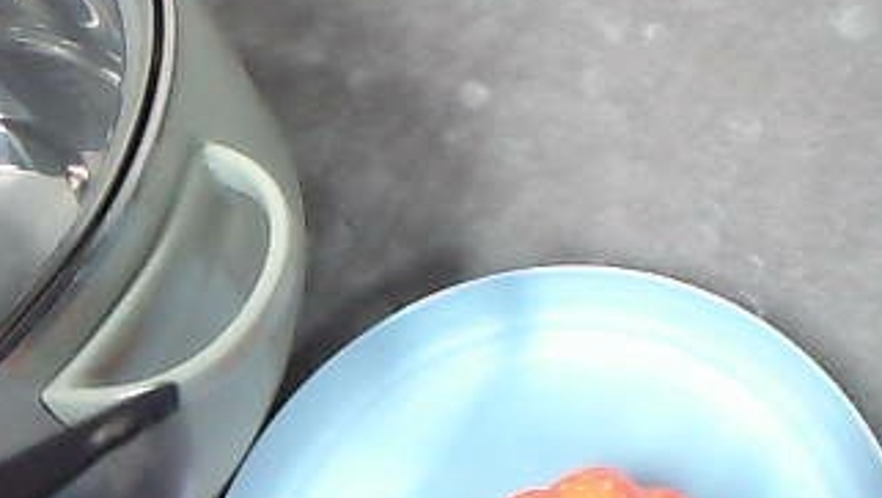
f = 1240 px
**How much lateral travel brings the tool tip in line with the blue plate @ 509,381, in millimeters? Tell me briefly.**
Should be 37 mm to the left.

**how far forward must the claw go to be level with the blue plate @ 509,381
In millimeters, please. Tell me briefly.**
About 229 mm along the axis.

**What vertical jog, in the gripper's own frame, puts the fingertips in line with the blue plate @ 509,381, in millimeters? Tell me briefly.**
Go 130 mm down.

